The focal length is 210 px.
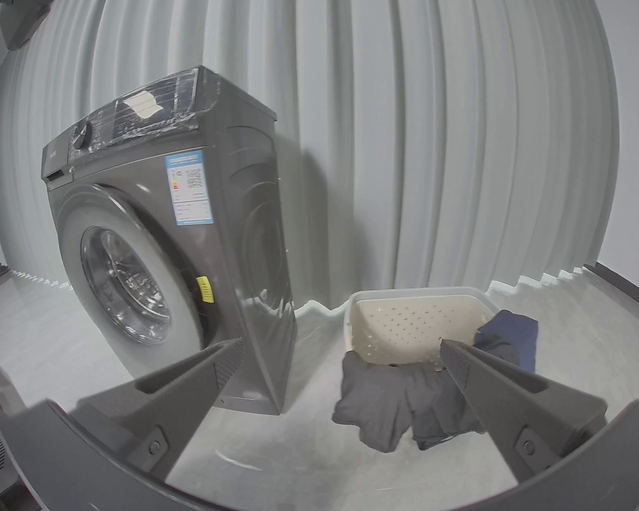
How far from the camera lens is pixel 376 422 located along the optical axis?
0.335m

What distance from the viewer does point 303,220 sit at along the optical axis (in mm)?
904

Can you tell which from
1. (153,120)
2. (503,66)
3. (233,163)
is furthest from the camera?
(503,66)

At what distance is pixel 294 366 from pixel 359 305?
388 millimetres

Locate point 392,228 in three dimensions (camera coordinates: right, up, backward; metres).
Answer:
(0.295, 0.107, -0.839)

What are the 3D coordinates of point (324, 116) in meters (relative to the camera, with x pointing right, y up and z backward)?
(0.009, 0.490, -0.669)

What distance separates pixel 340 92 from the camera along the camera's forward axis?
0.653 metres

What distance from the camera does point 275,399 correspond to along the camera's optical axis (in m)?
0.531

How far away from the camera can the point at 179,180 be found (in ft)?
0.928

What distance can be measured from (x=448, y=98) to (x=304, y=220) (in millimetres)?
809

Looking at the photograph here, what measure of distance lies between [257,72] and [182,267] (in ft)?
2.441

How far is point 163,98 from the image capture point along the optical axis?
228mm

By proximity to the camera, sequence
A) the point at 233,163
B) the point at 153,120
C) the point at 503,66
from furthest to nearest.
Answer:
the point at 503,66 > the point at 233,163 > the point at 153,120

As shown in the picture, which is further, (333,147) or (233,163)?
(333,147)

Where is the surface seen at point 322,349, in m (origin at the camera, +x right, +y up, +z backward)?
(0.008, -0.371, -0.819)

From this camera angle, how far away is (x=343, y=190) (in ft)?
2.673

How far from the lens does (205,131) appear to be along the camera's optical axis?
25.6cm

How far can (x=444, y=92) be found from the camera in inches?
24.11

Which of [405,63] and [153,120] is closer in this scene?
[153,120]

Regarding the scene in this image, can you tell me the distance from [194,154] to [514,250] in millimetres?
1384

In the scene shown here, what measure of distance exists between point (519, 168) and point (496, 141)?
0.749 ft

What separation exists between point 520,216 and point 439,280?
0.559m

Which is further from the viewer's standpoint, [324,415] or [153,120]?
[324,415]
